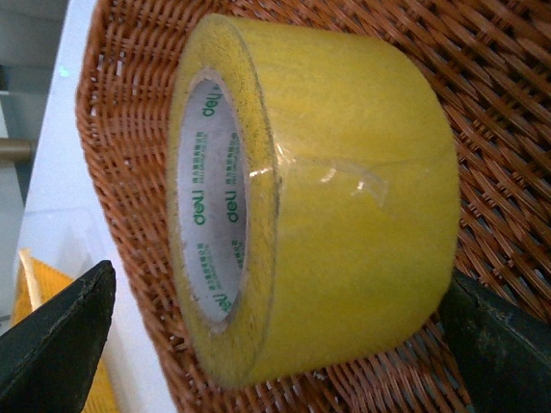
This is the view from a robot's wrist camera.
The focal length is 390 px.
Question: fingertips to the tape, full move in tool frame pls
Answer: 0.010 metres right; 0.032 metres up; 0.013 metres back.

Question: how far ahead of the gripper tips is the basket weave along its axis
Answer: 0.156 metres.

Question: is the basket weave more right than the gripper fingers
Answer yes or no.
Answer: No.

